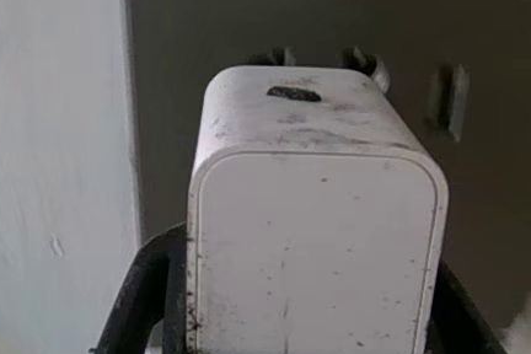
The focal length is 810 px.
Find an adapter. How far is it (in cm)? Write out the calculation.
Location: (317, 317)
Edges: (187, 300), (429, 311)
Apparent span = √((429 − 187)² + (311 − 300)²) = 242 px
Real span ≈ 2.9 cm
Depth = focal length × real span ÷ apparent span = 810 × 2.9 ÷ 242 = 9.7 cm
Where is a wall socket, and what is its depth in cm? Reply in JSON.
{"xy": [526, 134], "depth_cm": 15.7}
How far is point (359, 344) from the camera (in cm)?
9.7
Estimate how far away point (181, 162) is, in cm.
16.1
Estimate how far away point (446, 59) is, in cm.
15.0
